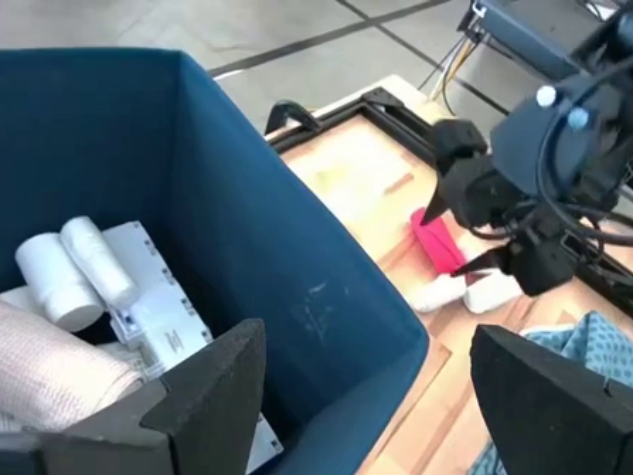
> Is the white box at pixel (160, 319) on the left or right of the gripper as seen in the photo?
left
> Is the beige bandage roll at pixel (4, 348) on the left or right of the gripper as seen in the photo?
left
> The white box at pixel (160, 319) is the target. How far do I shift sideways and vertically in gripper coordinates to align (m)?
0.136 to the left, then 0.106 down
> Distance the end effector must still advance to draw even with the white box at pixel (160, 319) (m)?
0.214
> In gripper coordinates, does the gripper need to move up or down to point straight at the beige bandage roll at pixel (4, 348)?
down
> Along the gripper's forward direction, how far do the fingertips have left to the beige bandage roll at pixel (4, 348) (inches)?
6.2
